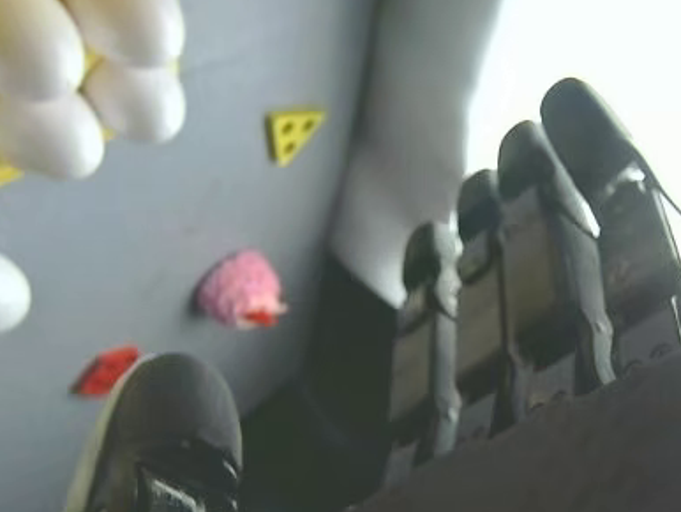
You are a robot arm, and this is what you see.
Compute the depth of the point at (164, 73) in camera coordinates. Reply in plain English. That's 11.3 in.
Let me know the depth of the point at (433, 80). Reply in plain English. 17.7 in, roughly.
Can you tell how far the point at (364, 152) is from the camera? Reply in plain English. The depth is 21.8 in.
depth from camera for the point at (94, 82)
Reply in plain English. Its depth is about 10.9 in.
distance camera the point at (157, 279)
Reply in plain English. It's 18.9 in away.
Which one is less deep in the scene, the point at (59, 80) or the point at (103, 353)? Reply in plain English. The point at (59, 80).
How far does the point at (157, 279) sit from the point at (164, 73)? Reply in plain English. 8.9 in or so.
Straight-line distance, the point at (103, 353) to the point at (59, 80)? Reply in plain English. They're about 12.0 in apart.
